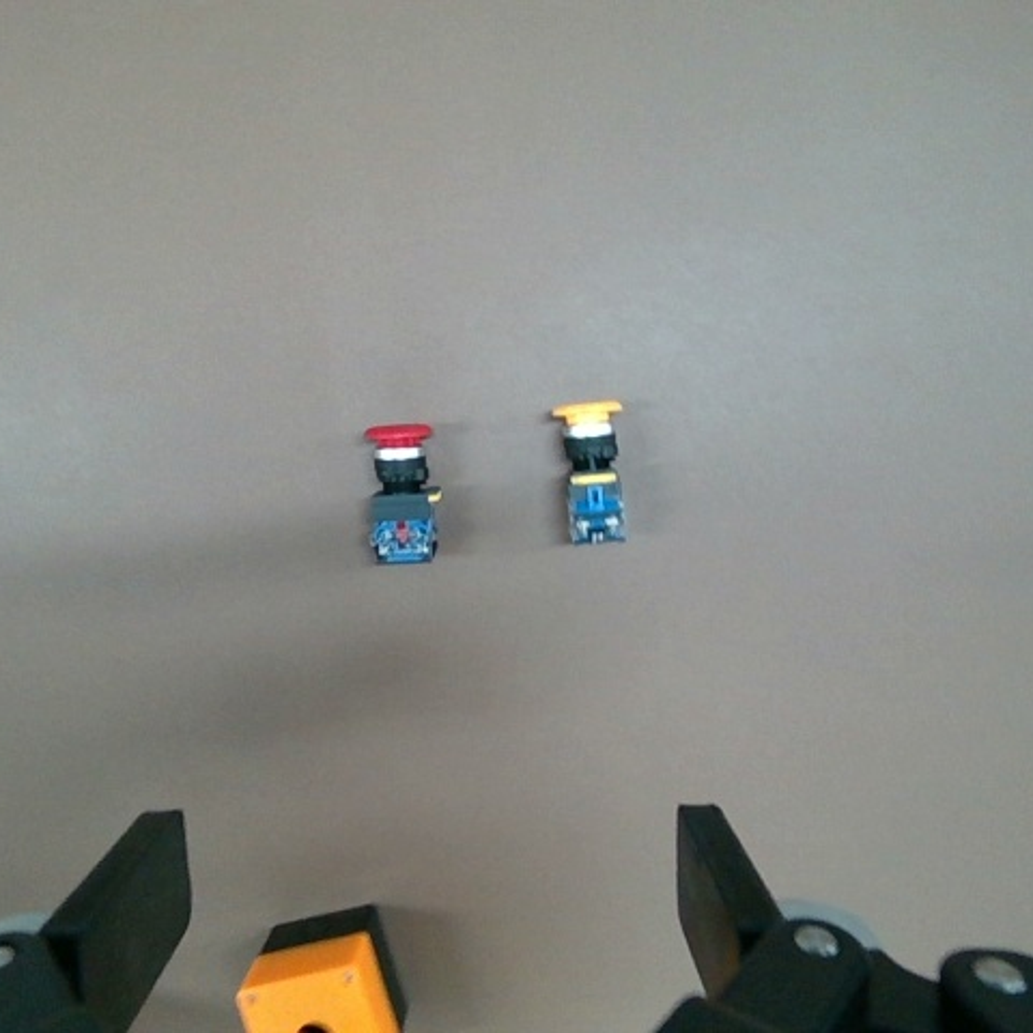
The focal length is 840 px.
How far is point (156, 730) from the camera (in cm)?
52.0
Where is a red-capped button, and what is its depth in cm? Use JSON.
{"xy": [403, 489], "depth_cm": 47.3}
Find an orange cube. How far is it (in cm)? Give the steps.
Location: (323, 986)
Opposite edges: (248, 968), (394, 968)
Size in the image = 394 − 248 = 146 px
True size ≈ 8.8 cm
Distance from the camera = focal length × true size / size in the image = 840 × 8.8 / 146 = 50.6 cm
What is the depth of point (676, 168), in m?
0.465
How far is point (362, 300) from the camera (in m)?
0.483
